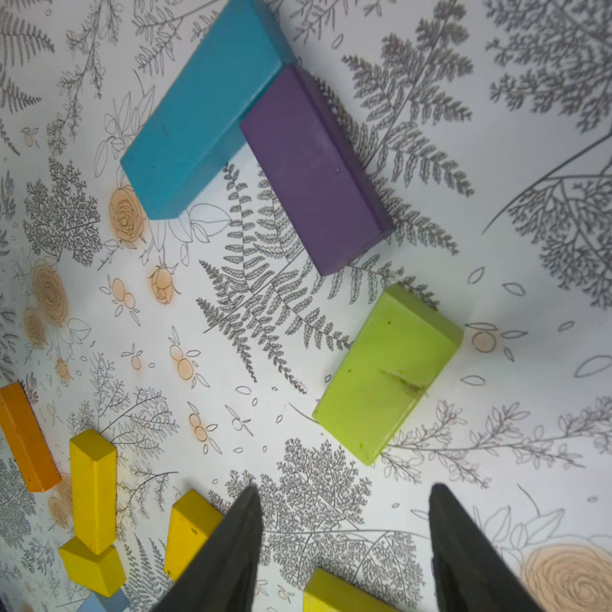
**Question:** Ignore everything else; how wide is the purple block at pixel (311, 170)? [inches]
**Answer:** 1.2 in.

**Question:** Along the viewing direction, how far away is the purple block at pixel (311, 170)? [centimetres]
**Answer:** 11.5 cm.

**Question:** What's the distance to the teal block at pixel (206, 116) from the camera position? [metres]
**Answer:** 0.130 m.

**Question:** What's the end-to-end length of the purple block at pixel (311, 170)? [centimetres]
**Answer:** 6.1 cm.

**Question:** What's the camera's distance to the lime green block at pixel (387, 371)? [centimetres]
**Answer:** 12.2 cm.

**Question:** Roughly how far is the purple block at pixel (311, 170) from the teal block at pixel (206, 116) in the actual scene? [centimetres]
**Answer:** 5.0 cm.

